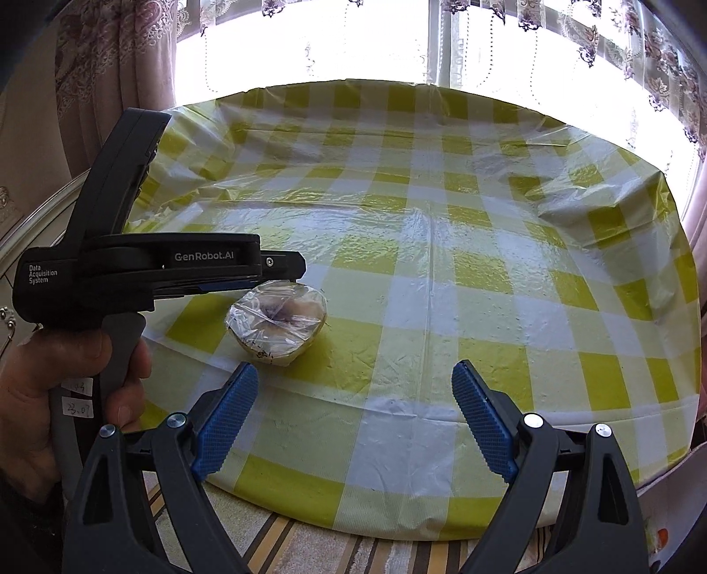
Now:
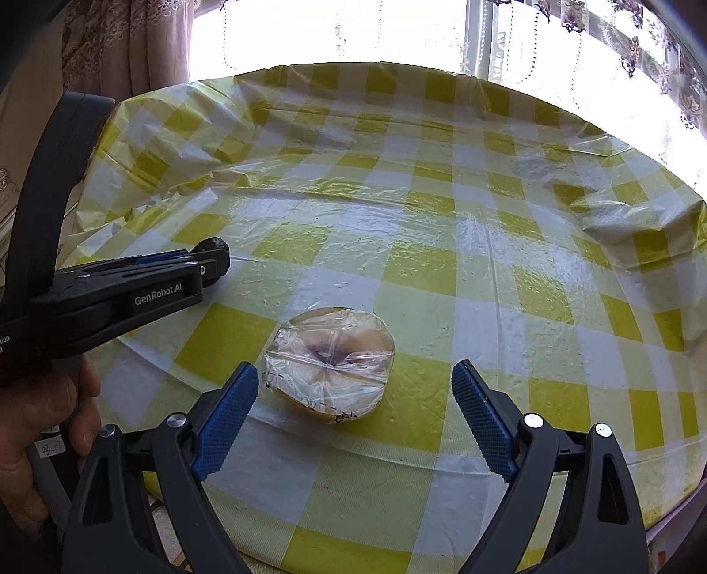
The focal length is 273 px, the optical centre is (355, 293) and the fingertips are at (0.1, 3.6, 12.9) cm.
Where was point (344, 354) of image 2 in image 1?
[285, 315]
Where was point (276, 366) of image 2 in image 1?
[236, 314]
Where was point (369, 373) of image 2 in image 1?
[295, 331]
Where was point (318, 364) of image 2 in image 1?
[263, 318]
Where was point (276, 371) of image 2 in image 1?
[235, 316]
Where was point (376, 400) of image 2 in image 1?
[294, 349]
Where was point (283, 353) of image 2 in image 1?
[244, 306]
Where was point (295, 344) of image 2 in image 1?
[254, 302]
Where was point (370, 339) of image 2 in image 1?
[308, 308]
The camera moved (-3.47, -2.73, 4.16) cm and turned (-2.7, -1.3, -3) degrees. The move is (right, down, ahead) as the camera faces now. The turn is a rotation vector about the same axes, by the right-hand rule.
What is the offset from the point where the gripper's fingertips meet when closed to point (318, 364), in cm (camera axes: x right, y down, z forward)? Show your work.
Match in image 1: (263, 318)
Lens distortion: small
Without the rotation = (263, 318) rotated by (2.7, 1.3, 3) degrees = (269, 300)
Disparity in y = 300 - 364 = -64 px
Pixels from centre = 300 - 293 = 7 px
Depth = (focal length * move down - pixels from centre * move ahead) / disparity = (273 * (-2.73) - 7 * 4.16) / (-64) = (-745.29 - 29.12) / (-64) = -774.41 / (-64) = 12.1 cm
Right of the camera: about -1.7 cm
Down from the camera: about 3.3 cm
From the fingertips = (right, down, depth) - fingertips = (-1.7, 3.3, 12.1) - (0.1, 3.6, 12.9) = (-1.8, -0.3, -0.8) cm
If I closed now, would that point be between the fingertips? yes
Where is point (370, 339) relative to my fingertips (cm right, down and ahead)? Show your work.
Match in image 1: (308, 308)
Lens distortion: small
Without the rotation = (308, 308) rotated by (2.7, 1.3, 3) degrees = (314, 293)
Disparity in x = 314 - 370 = -56 px
Pixels from centre = 314 - 355 = -41 px
Depth = (focal length * move right - pixels from centre * move ahead) / disparity = (273 * (-3.47) - (-41) * 4.16) / (-56) = (-947.31 - (-170.56)) / (-56) = -776.75 / (-56) = 13.9 cm
Right of the camera = (x - centre x) * depth / focal length = (370 - 355) * 13.9 / 273 = 0.8 cm
Down from the camera = (y - centre y) * depth / focal length = (339 - 293) * 13.9 / 273 = 2.3 cm
From the fingertips = (right, down, depth) - fingertips = (0.8, 2.3, 13.9) - (0.1, 3.6, 12.9) = (0.7, -1.3, 1.0) cm
If I closed now, would that point be between the fingertips? maybe
